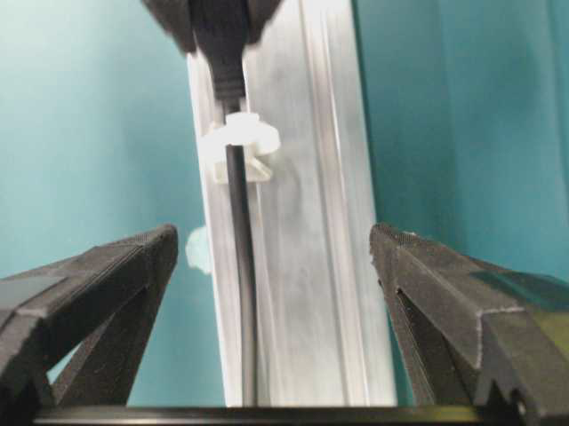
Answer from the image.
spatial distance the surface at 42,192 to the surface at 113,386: 12.3 cm
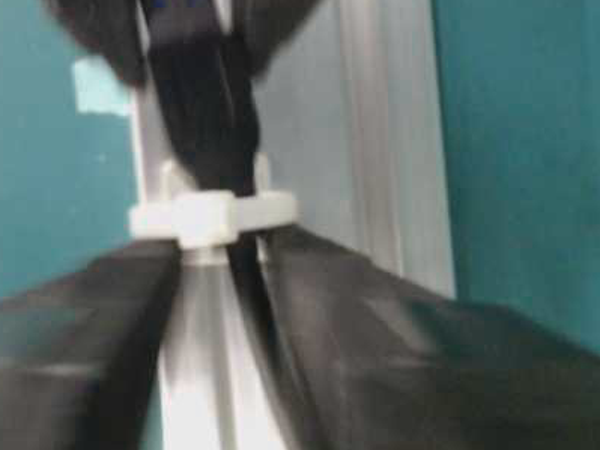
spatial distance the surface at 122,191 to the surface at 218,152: 6.0 cm
